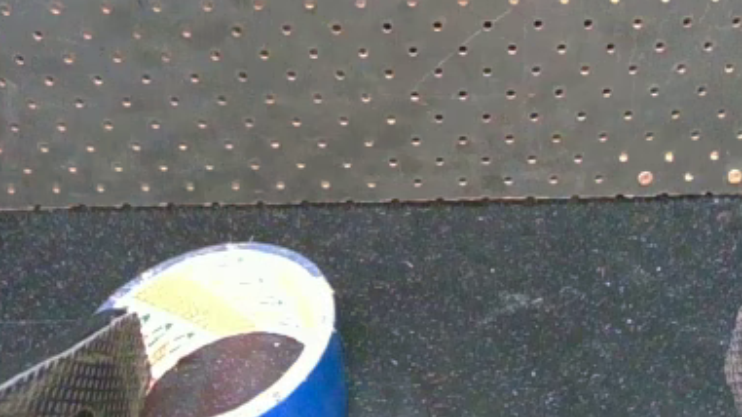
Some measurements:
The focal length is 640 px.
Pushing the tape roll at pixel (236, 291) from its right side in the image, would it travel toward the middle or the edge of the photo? The edge.
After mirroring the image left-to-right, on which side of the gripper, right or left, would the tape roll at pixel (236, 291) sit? Right.
